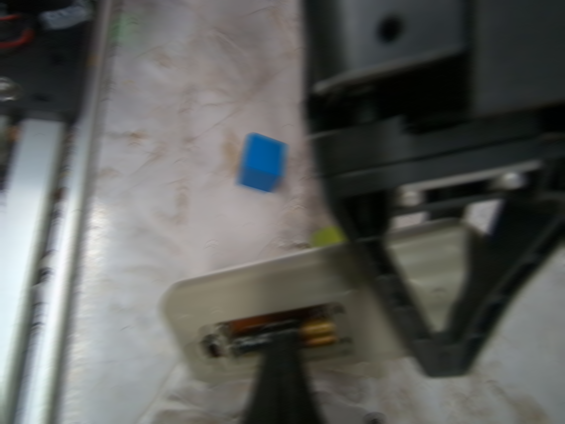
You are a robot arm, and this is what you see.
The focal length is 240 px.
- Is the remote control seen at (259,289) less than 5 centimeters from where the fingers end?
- yes
